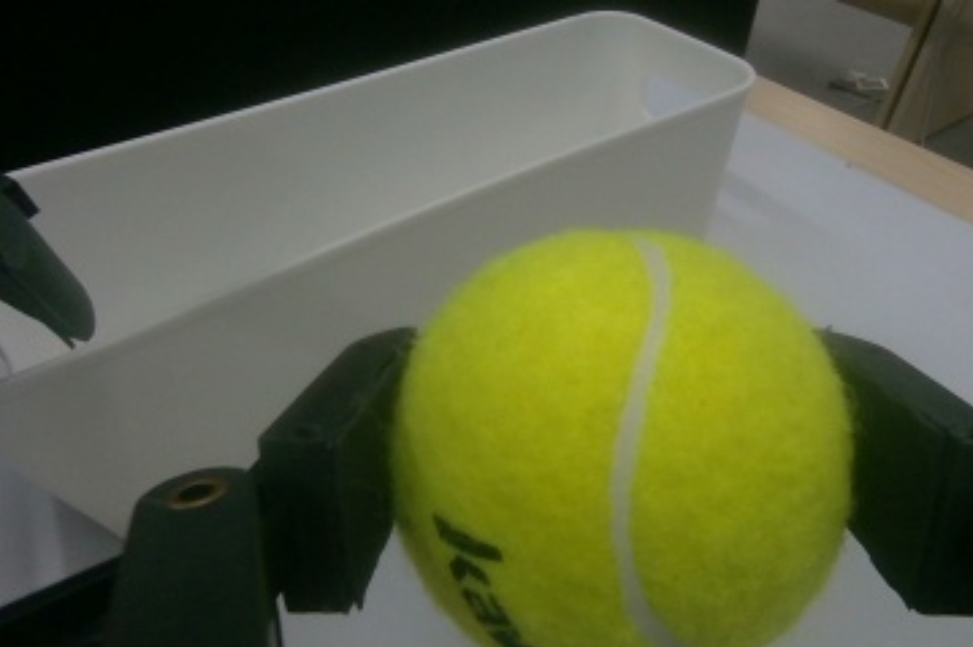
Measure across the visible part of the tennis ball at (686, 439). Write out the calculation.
Actual span ≈ 6.0 cm
Edges: (394, 439), (849, 439)
Span in pixels = 849 - 394 = 455 px
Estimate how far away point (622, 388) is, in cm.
6.4
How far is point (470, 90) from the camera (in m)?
0.258
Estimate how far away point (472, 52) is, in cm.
24.8
